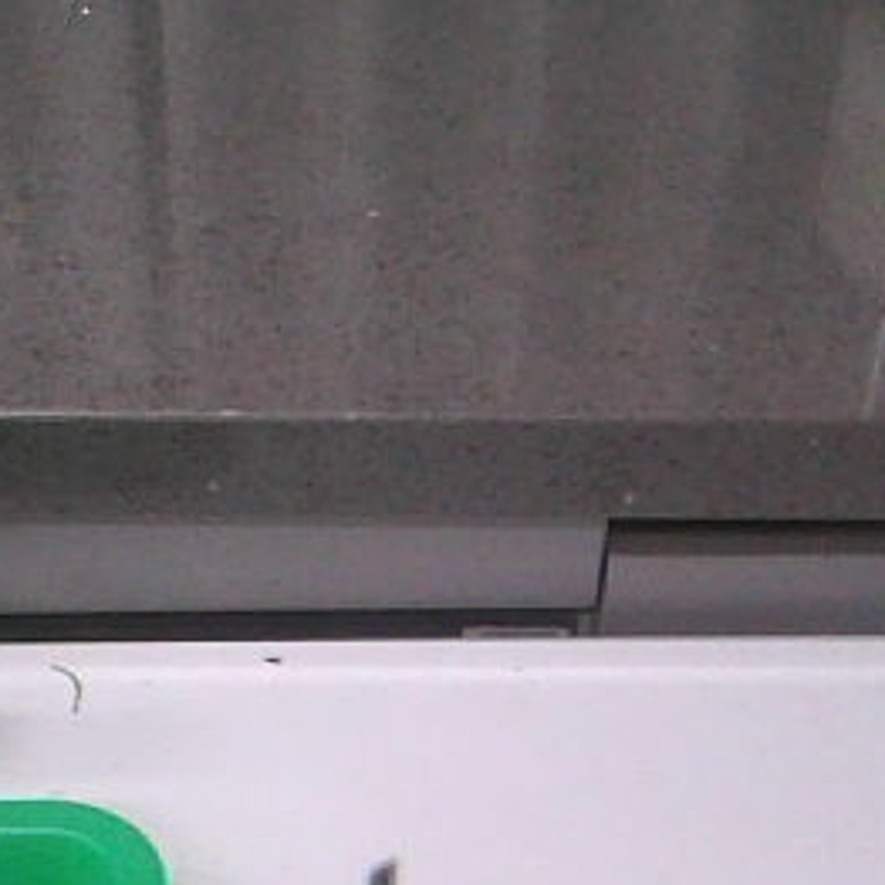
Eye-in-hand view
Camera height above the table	36 centimetres
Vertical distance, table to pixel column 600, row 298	9 centimetres
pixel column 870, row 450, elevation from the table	8 centimetres
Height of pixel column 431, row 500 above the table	6 centimetres
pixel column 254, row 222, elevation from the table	9 centimetres
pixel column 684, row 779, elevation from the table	0 centimetres
